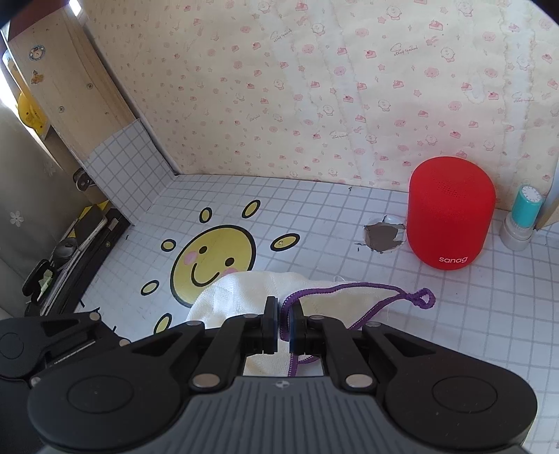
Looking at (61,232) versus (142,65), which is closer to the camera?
(142,65)

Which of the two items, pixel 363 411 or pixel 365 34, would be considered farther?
pixel 365 34

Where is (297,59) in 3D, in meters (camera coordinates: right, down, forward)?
(0.015, -0.171, 0.200)

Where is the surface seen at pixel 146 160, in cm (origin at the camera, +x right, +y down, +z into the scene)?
(-25.1, -15.2, 42.0)

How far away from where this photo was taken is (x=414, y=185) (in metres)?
0.181

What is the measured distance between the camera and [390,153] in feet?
0.800

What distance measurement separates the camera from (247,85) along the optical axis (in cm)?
24.9

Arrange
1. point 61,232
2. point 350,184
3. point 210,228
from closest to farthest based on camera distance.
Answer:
point 350,184, point 210,228, point 61,232

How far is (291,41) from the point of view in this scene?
0.184m

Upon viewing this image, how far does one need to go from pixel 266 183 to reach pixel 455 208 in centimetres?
26.3

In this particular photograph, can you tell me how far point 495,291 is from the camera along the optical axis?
169mm

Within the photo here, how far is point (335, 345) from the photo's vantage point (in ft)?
0.242

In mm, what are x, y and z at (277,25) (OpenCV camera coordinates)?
(-4, -194, 172)

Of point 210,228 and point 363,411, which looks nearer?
point 363,411

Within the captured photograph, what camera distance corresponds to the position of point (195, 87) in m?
0.278

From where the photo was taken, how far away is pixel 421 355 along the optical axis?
2.54 inches

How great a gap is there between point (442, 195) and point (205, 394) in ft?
0.618

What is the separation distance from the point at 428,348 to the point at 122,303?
1.216ft

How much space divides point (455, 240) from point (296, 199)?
0.663 feet

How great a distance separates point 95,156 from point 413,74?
451mm

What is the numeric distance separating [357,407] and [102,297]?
1.379 feet

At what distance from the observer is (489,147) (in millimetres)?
169

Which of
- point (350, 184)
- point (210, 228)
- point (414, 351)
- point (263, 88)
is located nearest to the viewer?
point (414, 351)
